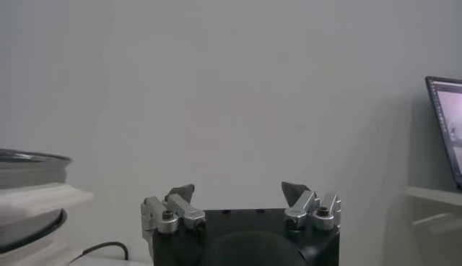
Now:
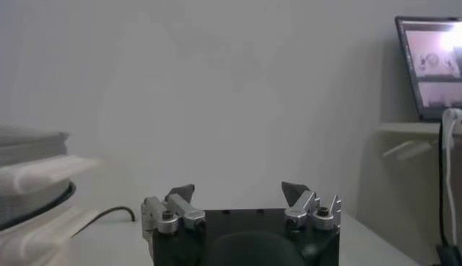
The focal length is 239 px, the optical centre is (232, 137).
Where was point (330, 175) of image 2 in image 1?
[348, 238]
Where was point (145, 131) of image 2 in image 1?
[155, 164]
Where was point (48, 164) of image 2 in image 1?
[36, 193]
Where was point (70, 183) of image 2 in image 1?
[61, 213]
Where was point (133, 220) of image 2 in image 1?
[126, 259]
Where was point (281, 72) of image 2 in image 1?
[302, 121]
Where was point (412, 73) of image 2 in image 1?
[446, 136]
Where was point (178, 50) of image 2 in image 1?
[200, 89]
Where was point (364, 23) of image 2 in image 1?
[391, 80]
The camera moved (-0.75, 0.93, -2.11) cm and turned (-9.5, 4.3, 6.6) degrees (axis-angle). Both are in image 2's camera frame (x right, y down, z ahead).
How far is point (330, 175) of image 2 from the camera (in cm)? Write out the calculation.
In image 1: (348, 238)
Lens distortion: small
Without the rotation = (348, 238) rotated by (9.5, -4.3, -6.6) degrees = (329, 180)
Disparity in y = 180 - 175 = 5 px, too small to triangulate
Depth by eye ≈ 57.1 cm
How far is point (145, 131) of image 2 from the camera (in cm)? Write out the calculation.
In image 1: (155, 164)
Lens distortion: small
Without the rotation = (155, 164) rotated by (9.5, -4.3, -6.6) degrees = (137, 134)
Disparity in x = 137 - 145 = -8 px, too small to triangulate
Depth by eye ≈ 51.5 cm
